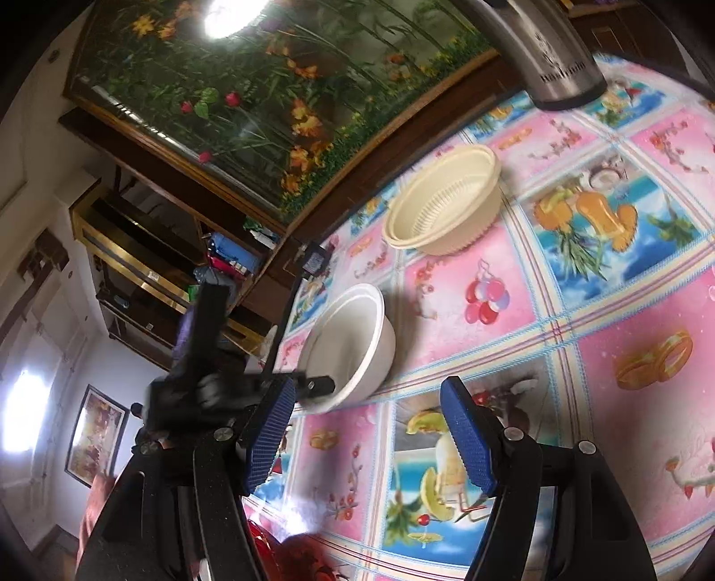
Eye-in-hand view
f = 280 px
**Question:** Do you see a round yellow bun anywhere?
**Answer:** No.

**Question:** From the camera, how far is the spot at 419,480 (mm)? Digits only.
**Answer:** 158

**Question:** Point to a white bowl, then give the depth in mm.
**Answer:** 354,339, 284 mm

